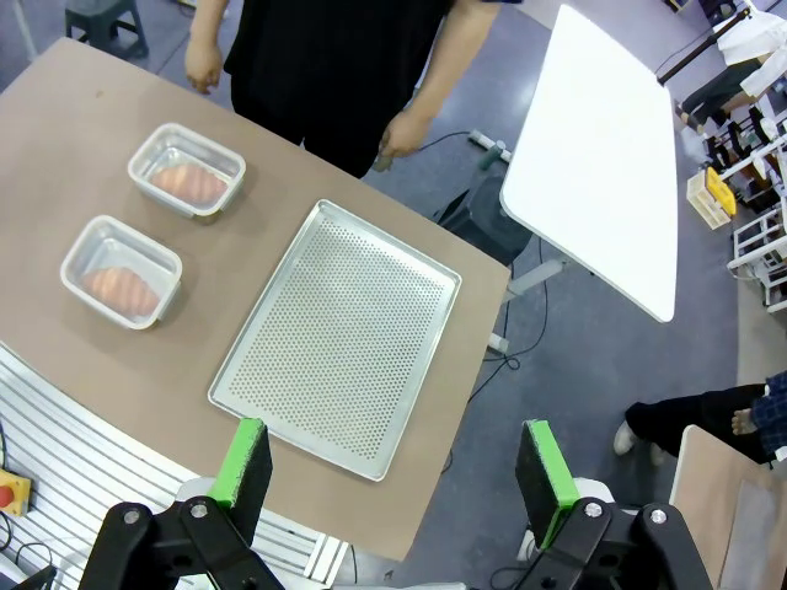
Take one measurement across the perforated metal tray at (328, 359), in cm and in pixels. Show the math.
Physical size ~ 30.6 cm
Edges: (260, 297), (422, 380)
Size in pixels = sqrt((422 - 260)**2 + (380 - 297)**2) = 182 px
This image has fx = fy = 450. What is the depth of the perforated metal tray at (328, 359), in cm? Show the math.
Distance = focal length * physical size / size in pixels = 450 * 30.6 / 182 = 75.7 cm
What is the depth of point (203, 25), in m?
0.680
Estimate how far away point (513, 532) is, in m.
1.663
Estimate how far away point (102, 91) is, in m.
0.704
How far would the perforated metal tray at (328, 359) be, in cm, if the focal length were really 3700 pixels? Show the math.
Distance = focal length * physical size / size in pixels = 3700 * 30.6 / 182 = 622.1 cm
